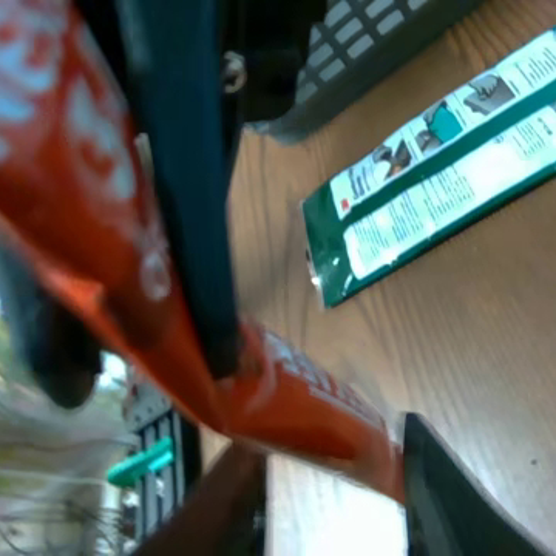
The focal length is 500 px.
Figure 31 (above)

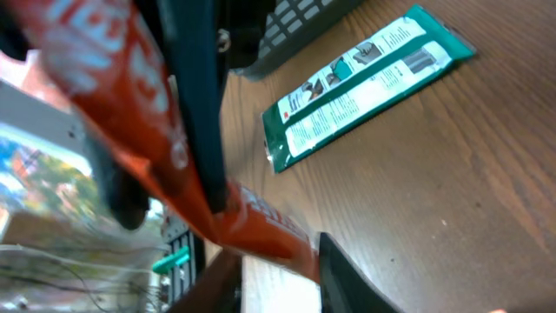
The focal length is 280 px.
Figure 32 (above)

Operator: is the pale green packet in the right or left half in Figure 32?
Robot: Right
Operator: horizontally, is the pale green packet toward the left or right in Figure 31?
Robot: Right
